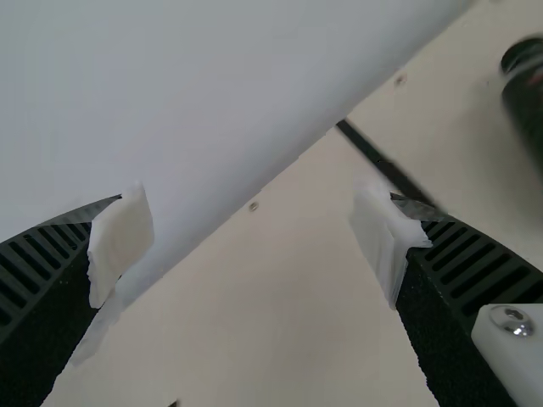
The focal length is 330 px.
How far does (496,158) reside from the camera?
0.299 m

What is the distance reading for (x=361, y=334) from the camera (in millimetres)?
299

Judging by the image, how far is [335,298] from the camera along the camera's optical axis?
1.091 feet

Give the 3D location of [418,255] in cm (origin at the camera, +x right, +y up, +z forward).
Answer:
(3.6, -1.3, 8.1)

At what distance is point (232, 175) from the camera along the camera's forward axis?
51.4 centimetres

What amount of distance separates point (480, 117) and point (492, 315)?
0.333 metres

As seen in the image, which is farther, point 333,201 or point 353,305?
point 333,201

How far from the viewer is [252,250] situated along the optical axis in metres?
0.438

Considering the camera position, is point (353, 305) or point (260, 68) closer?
point (353, 305)

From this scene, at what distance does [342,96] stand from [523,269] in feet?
1.451

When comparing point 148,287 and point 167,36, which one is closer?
point 167,36

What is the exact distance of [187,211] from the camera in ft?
1.757

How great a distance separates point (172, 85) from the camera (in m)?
0.417

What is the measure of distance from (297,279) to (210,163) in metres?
0.222

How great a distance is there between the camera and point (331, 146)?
439 mm

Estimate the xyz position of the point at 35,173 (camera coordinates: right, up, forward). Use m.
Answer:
(-0.319, 0.040, 0.443)

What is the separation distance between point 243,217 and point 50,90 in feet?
0.925

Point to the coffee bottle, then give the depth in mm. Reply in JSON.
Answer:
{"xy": [529, 97], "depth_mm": 244}
